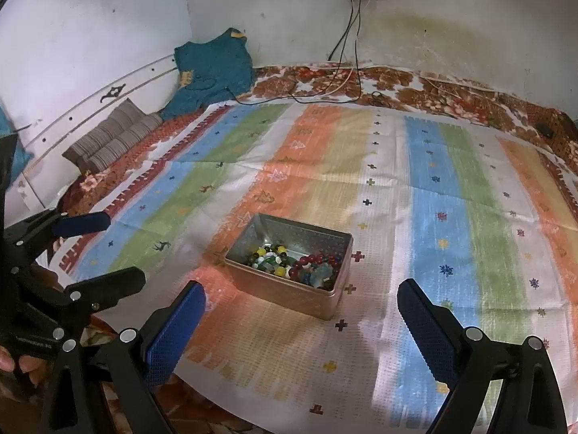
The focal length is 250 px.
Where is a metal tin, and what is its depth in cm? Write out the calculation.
Location: (305, 238)
Edge pixels: (275, 302), (300, 222)
Size in the image = √((300 − 275)² + (302 − 222)²) = 84 px
Real size ≈ 11.1 cm
Depth = focal length × real size / size in the image = 250 × 11.1 / 84 = 33.0 cm
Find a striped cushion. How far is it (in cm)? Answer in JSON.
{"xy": [128, 139], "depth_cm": 70.0}
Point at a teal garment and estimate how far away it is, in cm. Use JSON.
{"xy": [220, 64], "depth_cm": 96.2}
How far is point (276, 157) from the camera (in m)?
0.561
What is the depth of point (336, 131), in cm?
63.8
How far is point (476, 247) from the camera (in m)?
0.345
